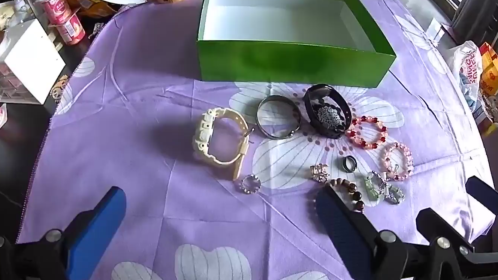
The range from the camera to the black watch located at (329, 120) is twenty-eight centimetres.
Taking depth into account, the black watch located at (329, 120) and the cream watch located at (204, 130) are seventeen centimetres apart.
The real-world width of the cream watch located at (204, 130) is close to six centimetres.
